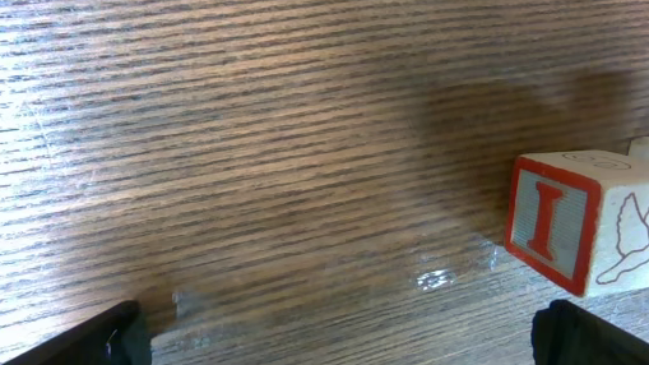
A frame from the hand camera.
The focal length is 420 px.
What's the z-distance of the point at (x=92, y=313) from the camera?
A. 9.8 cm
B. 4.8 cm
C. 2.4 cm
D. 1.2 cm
A.
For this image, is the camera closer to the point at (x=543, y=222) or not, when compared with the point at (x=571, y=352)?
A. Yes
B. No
B.
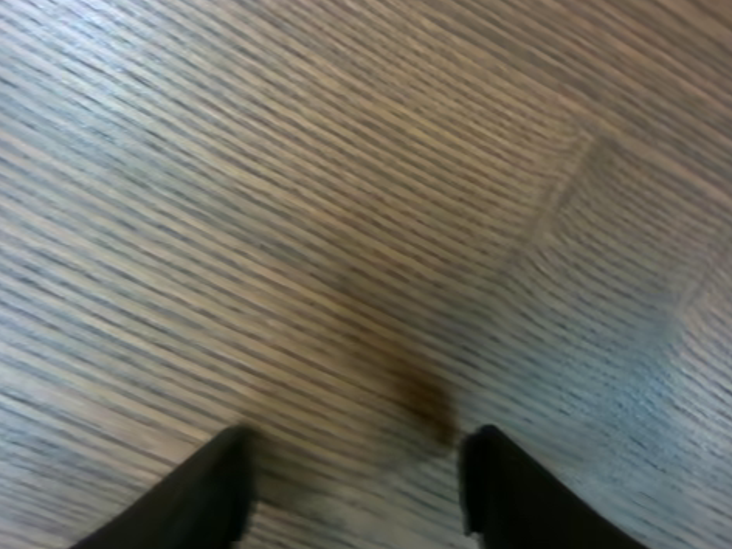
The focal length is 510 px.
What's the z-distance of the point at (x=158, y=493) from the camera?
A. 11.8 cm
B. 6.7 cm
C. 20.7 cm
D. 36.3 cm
B.
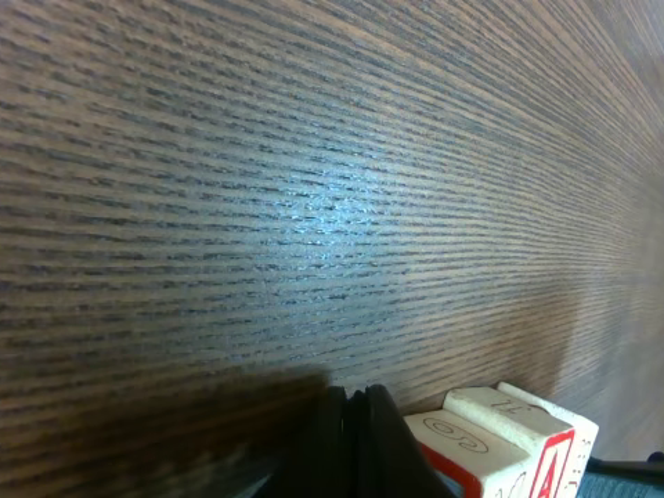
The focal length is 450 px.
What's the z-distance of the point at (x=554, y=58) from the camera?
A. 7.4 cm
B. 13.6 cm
B.
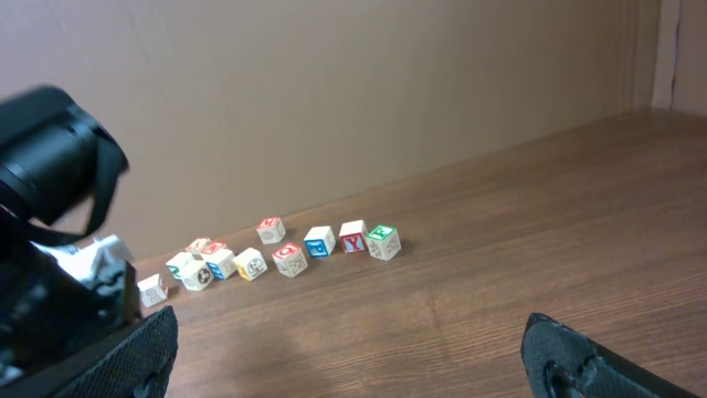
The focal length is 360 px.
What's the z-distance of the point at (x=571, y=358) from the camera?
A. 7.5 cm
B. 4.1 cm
A.
